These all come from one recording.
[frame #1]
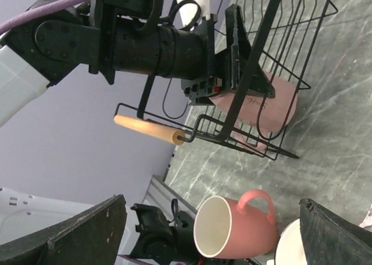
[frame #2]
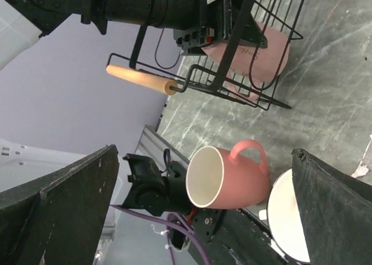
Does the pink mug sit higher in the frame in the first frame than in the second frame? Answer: no
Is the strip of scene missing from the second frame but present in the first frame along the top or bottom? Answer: top
